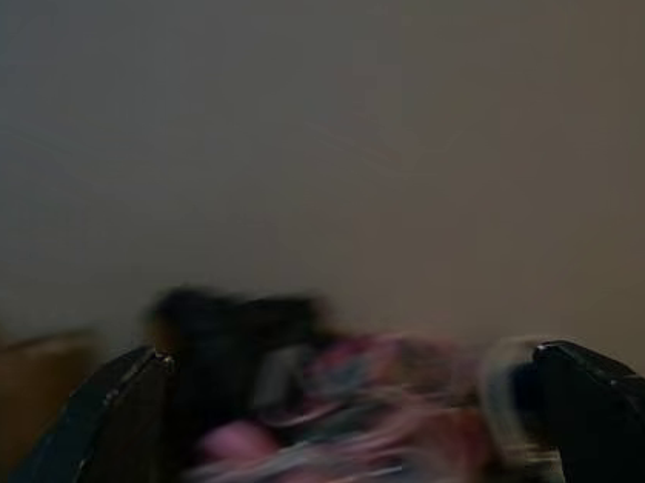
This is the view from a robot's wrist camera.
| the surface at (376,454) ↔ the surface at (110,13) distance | 69.9 cm |
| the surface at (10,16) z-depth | 89.4 cm |
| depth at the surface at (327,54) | 89.4 cm |
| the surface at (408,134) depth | 92.8 cm |
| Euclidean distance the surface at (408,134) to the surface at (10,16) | 58.7 cm |
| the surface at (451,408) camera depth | 85.5 cm |
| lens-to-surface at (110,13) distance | 88.4 cm |
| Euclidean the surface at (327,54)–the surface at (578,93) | 35.4 cm |
